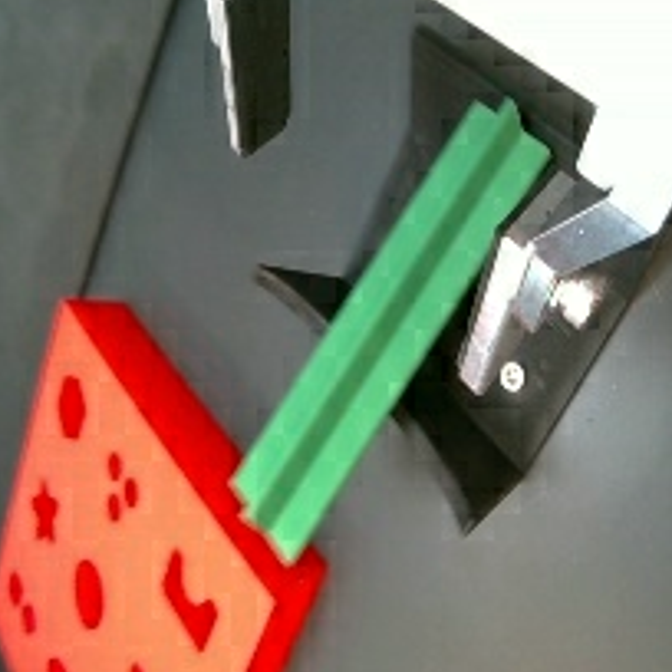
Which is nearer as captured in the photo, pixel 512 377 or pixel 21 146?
pixel 512 377

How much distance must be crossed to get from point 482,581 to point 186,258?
0.25 m

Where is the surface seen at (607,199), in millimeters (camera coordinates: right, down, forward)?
(50, -19, 94)

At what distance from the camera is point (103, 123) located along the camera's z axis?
0.38m

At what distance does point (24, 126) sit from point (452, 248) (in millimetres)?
340

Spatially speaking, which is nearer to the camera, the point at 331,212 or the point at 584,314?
the point at 584,314

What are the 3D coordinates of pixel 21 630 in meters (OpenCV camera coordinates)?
(-0.246, 0.173, 0.396)

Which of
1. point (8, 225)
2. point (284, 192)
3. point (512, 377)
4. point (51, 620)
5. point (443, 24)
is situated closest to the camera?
point (512, 377)

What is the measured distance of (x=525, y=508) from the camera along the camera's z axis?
23.9cm

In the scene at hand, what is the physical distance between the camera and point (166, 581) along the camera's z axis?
0.997 ft

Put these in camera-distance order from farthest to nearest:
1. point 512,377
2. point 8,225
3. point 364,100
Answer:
1. point 8,225
2. point 364,100
3. point 512,377

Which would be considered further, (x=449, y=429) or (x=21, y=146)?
(x=21, y=146)

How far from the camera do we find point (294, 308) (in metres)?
0.23

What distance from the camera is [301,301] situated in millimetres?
230

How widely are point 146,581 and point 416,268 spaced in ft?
0.75

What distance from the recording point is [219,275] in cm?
34.6

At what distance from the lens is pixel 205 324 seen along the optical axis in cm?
35.3

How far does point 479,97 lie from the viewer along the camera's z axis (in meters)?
0.22

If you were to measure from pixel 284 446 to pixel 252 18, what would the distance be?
0.379 feet

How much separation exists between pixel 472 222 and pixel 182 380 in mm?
238

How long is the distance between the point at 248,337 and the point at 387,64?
0.15m

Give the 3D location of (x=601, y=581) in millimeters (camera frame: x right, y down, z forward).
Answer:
(114, 79, 222)

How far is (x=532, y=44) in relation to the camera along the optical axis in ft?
0.25
